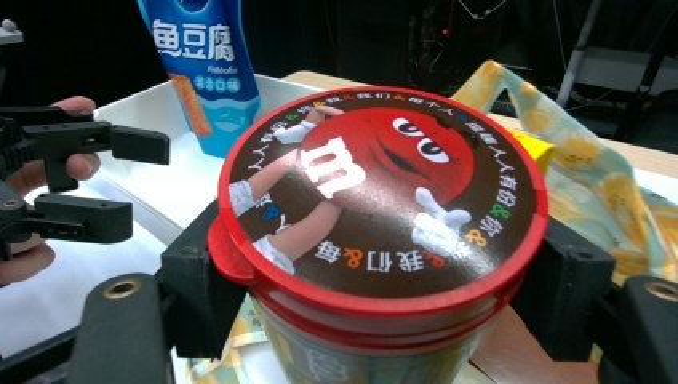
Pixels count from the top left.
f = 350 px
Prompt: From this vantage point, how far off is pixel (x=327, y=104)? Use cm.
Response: 9.5

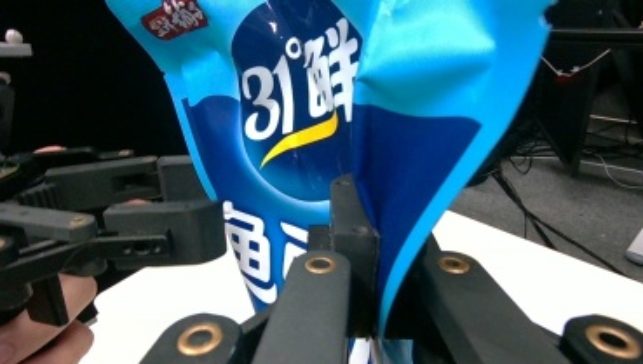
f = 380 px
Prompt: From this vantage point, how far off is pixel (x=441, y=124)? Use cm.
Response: 6.0

